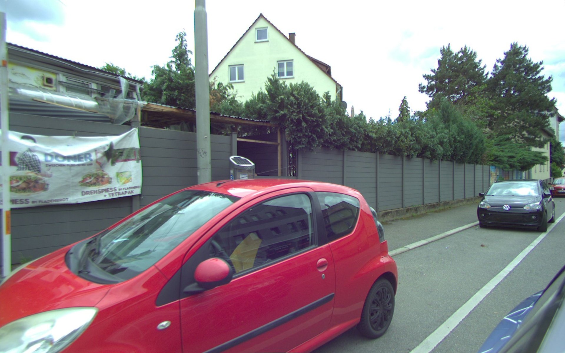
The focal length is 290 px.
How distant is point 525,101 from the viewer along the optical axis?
79.6ft

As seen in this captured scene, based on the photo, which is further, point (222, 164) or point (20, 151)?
point (222, 164)

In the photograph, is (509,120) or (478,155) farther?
(509,120)

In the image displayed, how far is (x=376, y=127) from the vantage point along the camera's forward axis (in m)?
10.2

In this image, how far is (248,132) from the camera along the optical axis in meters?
7.62

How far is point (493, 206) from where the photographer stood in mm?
8755

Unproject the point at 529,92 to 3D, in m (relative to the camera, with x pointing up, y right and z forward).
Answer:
(5.93, 19.18, 22.37)

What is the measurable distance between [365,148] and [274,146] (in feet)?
13.4

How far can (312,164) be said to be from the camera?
23.5 ft

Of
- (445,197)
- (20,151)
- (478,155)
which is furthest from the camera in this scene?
(478,155)

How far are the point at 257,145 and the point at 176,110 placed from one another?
258 centimetres

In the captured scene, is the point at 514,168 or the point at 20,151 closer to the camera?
the point at 20,151

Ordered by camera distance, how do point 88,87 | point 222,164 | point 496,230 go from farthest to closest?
point 496,230, point 88,87, point 222,164

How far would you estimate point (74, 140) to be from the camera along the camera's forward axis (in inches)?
158

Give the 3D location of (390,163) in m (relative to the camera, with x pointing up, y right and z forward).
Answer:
(0.32, 3.74, 9.80)

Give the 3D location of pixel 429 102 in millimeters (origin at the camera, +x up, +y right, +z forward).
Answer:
(5618, 12540, 24286)

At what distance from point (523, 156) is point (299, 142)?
2076 centimetres

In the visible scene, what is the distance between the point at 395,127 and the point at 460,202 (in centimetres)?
688

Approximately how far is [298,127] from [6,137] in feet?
15.7

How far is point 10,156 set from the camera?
11.4 ft

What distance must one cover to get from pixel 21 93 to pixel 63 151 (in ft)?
7.00

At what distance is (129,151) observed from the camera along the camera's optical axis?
14.4 ft

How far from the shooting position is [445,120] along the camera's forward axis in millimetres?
14739
